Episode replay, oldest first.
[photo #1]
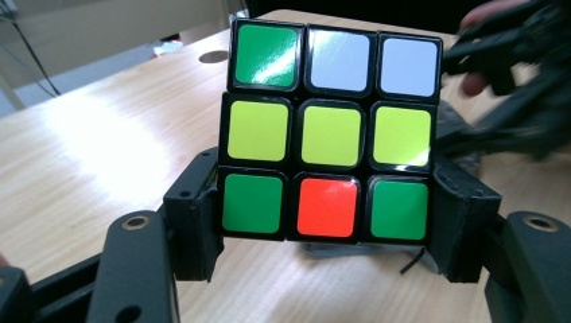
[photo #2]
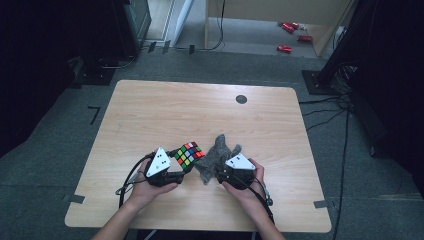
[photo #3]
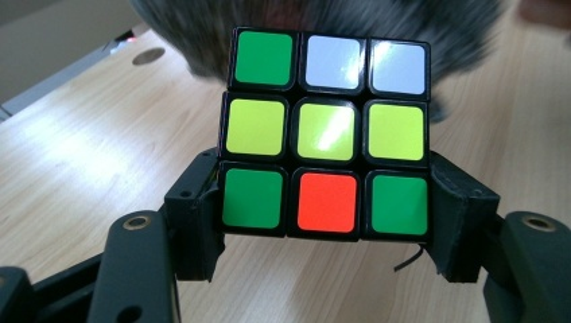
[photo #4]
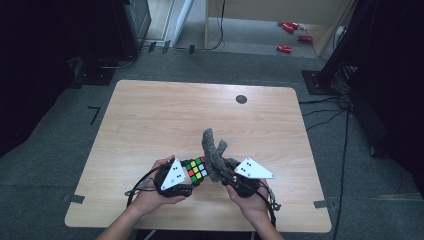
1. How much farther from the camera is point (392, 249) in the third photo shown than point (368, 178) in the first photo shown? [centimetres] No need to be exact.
9
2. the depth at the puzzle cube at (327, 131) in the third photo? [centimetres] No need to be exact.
8
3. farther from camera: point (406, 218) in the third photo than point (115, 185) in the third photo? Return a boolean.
False
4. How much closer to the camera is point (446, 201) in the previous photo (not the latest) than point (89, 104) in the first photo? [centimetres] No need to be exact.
29
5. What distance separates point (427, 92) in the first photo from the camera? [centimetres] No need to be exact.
8
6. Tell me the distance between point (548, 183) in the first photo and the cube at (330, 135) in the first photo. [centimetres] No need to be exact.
23
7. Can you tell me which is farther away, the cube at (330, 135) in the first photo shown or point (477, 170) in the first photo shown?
point (477, 170) in the first photo shown
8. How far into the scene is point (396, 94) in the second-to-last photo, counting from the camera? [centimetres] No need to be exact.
8
